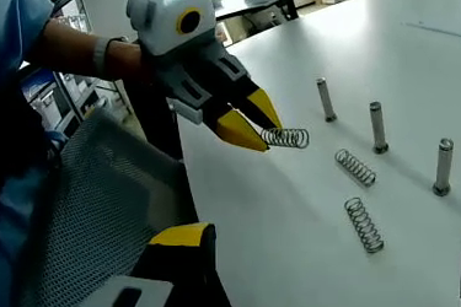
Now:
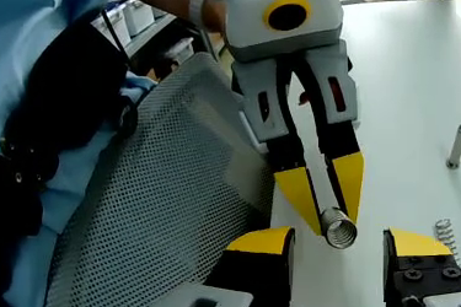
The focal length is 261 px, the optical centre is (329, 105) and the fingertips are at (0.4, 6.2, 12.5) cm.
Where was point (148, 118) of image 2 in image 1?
[70, 163]
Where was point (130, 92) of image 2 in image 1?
[51, 142]
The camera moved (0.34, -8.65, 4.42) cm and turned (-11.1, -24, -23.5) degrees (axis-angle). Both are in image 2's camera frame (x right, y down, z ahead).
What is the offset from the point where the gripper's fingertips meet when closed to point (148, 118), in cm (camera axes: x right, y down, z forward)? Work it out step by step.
In image 1: (70, 163)
Lens distortion: too large to triangulate
Depth: about 21.0 cm
Right of the camera: about -17.7 cm
Down from the camera: about 1.3 cm
From the fingertips = (right, down, depth) - fingertips = (-17.7, 1.3, 21.0) - (0.4, 6.2, 12.5) = (-18.1, -4.9, 8.5) cm
Between the fingers? no
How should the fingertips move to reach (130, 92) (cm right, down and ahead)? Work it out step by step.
In image 1: (51, 142)
Lens distortion: too large to triangulate
Depth: about 19.4 cm
Right of the camera: about -18.8 cm
Down from the camera: about -1.2 cm
From the fingertips = (right, down, depth) - fingertips = (-18.8, -1.2, 19.4) - (0.4, 6.2, 12.5) = (-19.2, -7.4, 6.9) cm
Between the fingers? no
